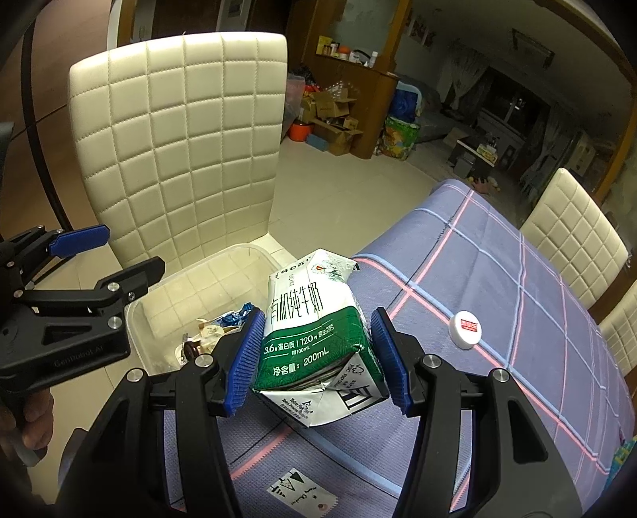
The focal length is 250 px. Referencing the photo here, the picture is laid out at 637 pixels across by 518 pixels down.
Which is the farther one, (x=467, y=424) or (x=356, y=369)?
(x=467, y=424)

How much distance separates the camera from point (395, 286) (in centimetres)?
23.2

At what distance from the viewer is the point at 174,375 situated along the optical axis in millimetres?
69

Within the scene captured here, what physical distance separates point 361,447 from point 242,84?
494 millimetres

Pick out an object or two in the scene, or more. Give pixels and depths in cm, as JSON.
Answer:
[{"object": "white bottle cap", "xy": [465, 330], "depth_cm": 20.0}, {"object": "tabletop", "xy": [498, 279], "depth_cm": 28.1}]

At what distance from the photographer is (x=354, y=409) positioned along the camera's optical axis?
3.42 inches

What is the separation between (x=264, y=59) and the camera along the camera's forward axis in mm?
318

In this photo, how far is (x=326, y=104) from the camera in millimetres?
1837

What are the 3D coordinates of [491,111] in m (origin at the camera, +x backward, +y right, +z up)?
(-3.808, 3.971, 3.282)

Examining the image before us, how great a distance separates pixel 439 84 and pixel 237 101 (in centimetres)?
600.3

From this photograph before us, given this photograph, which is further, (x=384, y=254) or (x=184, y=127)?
(x=184, y=127)

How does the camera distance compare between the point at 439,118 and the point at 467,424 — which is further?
the point at 439,118

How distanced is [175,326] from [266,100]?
478 millimetres

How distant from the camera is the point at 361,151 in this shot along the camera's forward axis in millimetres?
2137

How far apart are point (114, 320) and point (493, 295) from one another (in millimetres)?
366

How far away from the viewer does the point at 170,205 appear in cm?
38.2

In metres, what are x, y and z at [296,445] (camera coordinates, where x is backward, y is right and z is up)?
(-0.125, -0.014, -0.124)

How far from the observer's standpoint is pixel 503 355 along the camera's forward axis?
200 millimetres
